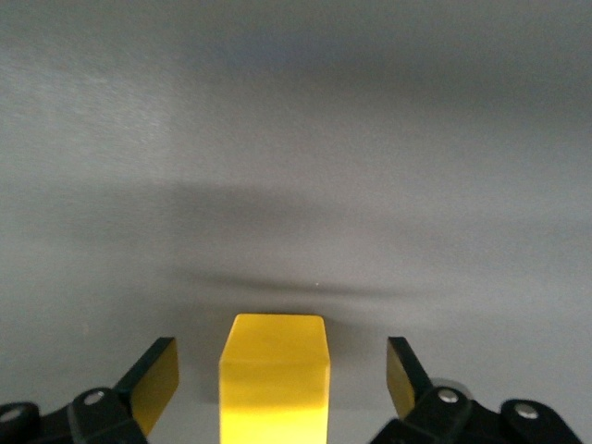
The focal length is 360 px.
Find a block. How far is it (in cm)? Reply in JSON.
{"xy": [276, 379], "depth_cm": 15.5}
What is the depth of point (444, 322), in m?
0.207
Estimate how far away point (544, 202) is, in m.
0.196
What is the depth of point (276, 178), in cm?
19.0
